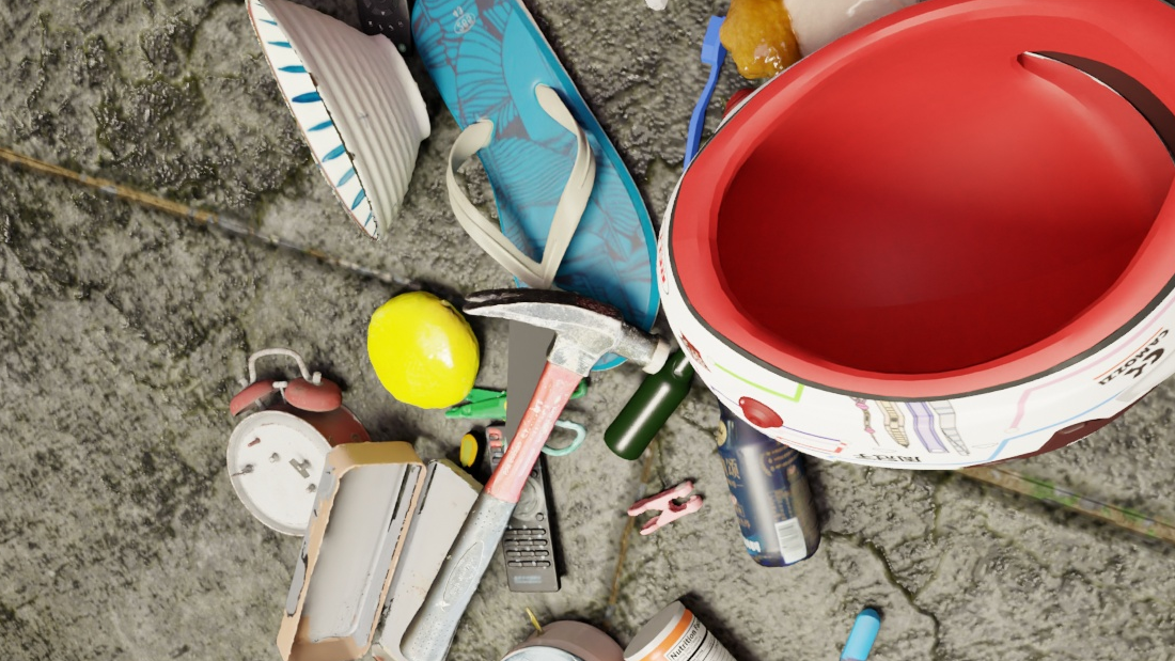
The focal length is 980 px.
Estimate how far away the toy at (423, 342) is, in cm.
75.3
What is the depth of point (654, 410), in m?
0.694
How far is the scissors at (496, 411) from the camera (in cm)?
75.7
